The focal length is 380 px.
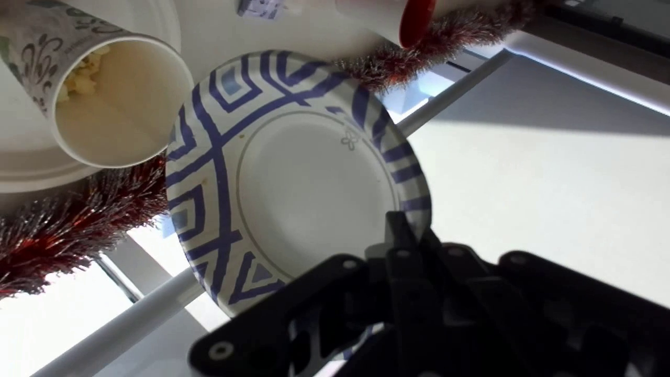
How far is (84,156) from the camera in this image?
0.771 feet

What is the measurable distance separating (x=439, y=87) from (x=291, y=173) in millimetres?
857

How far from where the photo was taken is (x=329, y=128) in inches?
7.28

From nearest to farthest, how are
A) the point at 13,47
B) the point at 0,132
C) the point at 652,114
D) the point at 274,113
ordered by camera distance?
the point at 274,113 < the point at 13,47 < the point at 0,132 < the point at 652,114

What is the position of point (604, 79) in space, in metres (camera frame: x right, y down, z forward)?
(0.702, -0.293, 1.013)

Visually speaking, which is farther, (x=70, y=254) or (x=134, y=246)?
(x=134, y=246)

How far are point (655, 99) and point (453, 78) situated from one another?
19.43 inches

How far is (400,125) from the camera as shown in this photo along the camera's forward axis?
0.814m

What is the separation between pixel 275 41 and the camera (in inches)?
18.74

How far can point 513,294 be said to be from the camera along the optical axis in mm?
97

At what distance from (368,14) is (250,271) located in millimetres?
404

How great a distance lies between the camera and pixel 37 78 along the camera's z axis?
0.216m

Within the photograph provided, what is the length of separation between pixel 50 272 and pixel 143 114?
17.4cm

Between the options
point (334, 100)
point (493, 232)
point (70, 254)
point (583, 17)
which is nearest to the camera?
point (334, 100)

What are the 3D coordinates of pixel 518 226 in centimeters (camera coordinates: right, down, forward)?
(32.8, 6.5, 69.6)

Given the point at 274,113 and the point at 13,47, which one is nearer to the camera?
the point at 274,113

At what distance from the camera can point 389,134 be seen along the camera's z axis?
15.0 centimetres

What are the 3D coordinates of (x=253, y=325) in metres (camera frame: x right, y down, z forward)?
(-0.020, 0.032, 0.092)

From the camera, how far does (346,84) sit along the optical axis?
0.496 feet

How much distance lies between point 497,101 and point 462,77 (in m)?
0.118

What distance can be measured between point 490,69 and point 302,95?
1010 millimetres

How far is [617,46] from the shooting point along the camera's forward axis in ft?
3.676

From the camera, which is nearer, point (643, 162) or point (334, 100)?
point (334, 100)
